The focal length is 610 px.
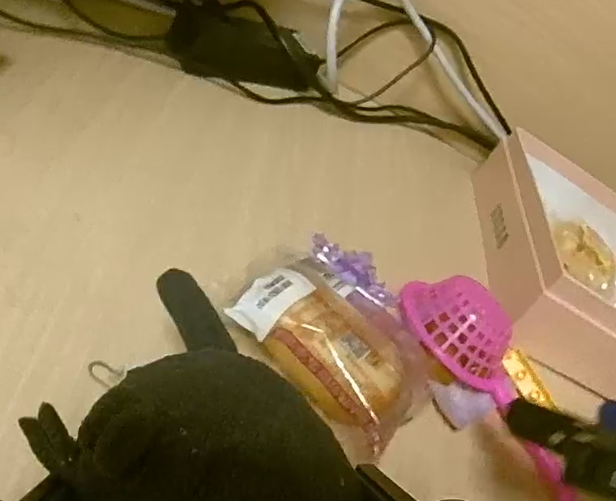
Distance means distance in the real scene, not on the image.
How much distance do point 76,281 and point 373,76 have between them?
35.7cm

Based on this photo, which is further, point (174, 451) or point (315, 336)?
point (315, 336)

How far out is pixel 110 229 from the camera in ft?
0.947

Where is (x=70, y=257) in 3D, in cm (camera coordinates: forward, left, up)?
(26.4, 10.8, -0.2)

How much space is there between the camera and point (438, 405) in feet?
1.033

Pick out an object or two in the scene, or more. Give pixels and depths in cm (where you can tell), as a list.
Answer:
- pink box [596,288]
- black plush toy [222,490]: 10.6 cm
- wrapped pastry [332,352]: 25.3 cm
- purple bow [348,263]

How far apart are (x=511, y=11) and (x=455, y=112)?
0.111 m

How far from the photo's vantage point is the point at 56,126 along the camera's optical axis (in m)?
0.321

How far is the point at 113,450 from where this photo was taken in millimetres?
110

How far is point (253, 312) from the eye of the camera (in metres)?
0.265

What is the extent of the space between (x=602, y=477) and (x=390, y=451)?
0.107 metres

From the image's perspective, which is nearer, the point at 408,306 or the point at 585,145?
the point at 408,306

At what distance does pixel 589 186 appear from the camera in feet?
1.696

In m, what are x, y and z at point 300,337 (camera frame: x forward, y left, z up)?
(0.254, 0.003, -0.036)

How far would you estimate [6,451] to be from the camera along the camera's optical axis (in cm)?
18.9

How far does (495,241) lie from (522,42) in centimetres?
18.6

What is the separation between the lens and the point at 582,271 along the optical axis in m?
0.471

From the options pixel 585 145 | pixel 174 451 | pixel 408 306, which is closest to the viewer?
pixel 174 451
